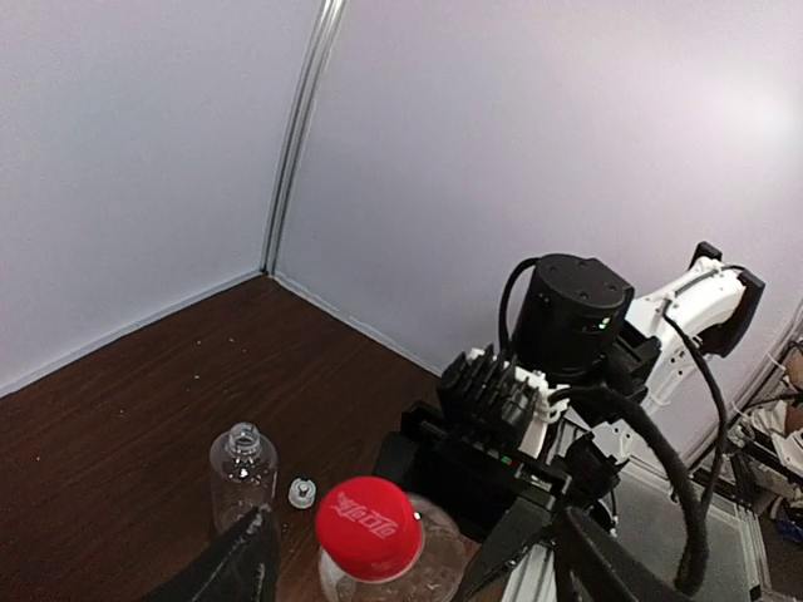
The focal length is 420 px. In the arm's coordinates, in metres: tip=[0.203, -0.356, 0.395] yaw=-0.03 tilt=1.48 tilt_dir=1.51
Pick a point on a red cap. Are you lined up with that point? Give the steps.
Red cap: pixel (366, 523)
Going straight down, the gripper lands at: (385, 577)
Error right in the image ≈ -0.008 m
Error up in the image ≈ 0.013 m
Image right, in the arm's axes = (cos(yaw), sin(yaw)) = (cos(-0.03), sin(-0.03)) = (1.000, -0.030)
Image up, in the arm's axes = (-sin(yaw), cos(yaw)) = (0.030, 1.000)
Move = error right · image right + error up · image up = -0.008 · (1.000, -0.030) + 0.013 · (0.030, 1.000) = (-0.008, 0.013) m
Goal = tip + move = (0.203, -0.356) + (-0.008, 0.013) = (0.195, -0.343) m
Length of the move = √((-0.008)² + 0.013²) = 0.015 m
Lined up (within 0.02 m)? 0.015 < 0.02, so yes
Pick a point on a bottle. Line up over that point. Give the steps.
Bottle: pixel (244, 460)
Going straight down, the gripper lands at: (385, 577)
Error right in the image ≈ -0.088 m
Error up in the image ≈ 0.179 m
Image right, in the arm's axes = (cos(yaw), sin(yaw)) = (cos(-0.03), sin(-0.03)) = (1.000, -0.030)
Image up, in the arm's axes = (-sin(yaw), cos(yaw)) = (0.030, 1.000)
Move = error right · image right + error up · image up = -0.088 · (1.000, -0.030) + 0.179 · (0.030, 1.000) = (-0.083, 0.182) m
Goal = tip + move = (0.203, -0.356) + (-0.083, 0.182) = (0.120, -0.174) m
Length of the move = √((-0.083)² + 0.182²) = 0.200 m
Lined up to begin with (within 0.02 m)? 0.200 ≥ 0.02, so no
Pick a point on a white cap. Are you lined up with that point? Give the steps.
White cap: pixel (303, 488)
Going straight down, the gripper lands at: (385, 577)
Error right in the image ≈ -0.031 m
Error up in the image ≈ 0.252 m
Image right, in the arm's axes = (cos(yaw), sin(yaw)) = (cos(-0.03), sin(-0.03)) = (1.000, -0.030)
Image up, in the arm's axes = (-sin(yaw), cos(yaw)) = (0.030, 1.000)
Move = error right · image right + error up · image up = -0.031 · (1.000, -0.030) + 0.252 · (0.030, 1.000) = (-0.023, 0.253) m
Goal = tip + move = (0.203, -0.356) + (-0.023, 0.253) = (0.180, -0.103) m
Length of the move = √((-0.023)² + 0.253²) = 0.254 m
Lined up (within 0.02 m)? 0.254 ≥ 0.02, so no
